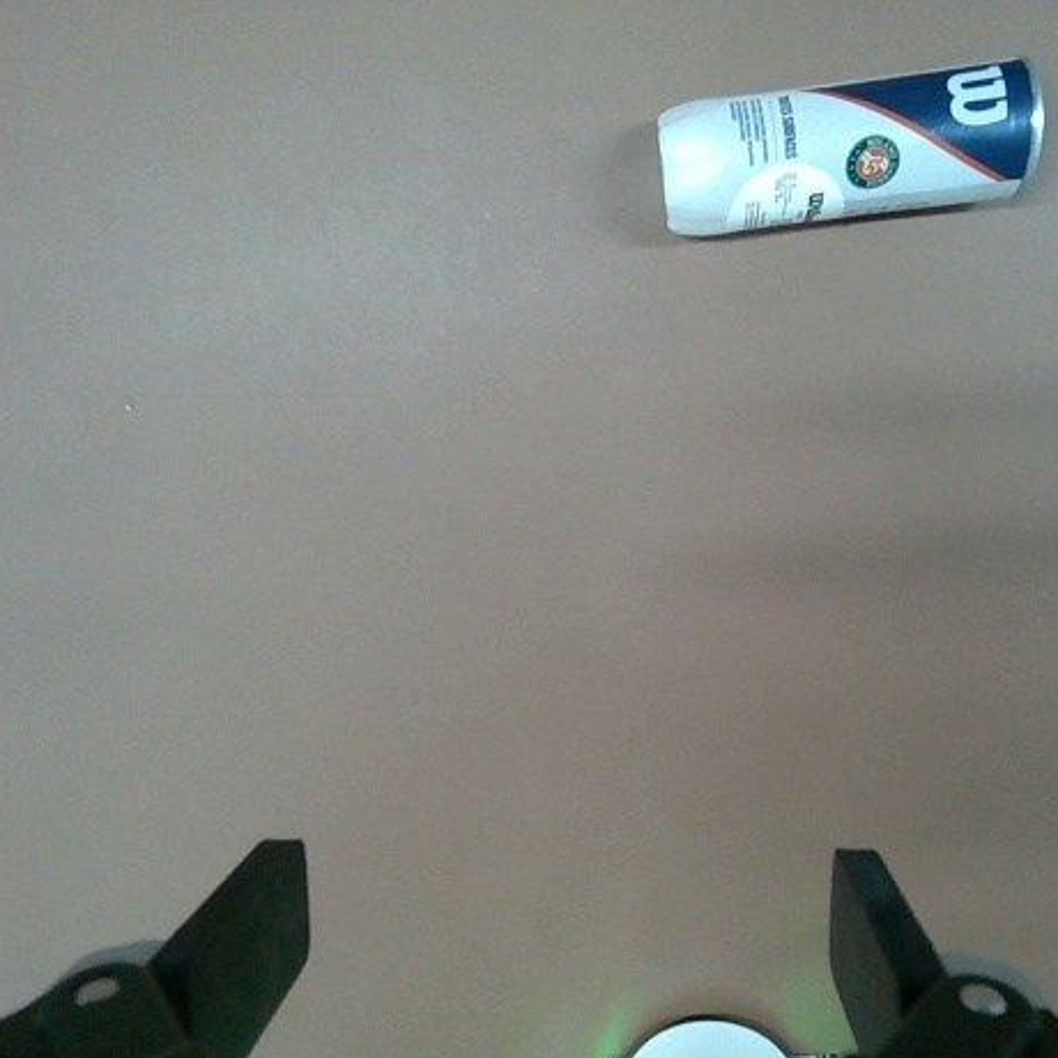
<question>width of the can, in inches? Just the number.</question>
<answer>2.8</answer>
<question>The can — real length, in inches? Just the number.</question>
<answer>8.3</answer>
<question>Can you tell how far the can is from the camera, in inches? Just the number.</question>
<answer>19.4</answer>
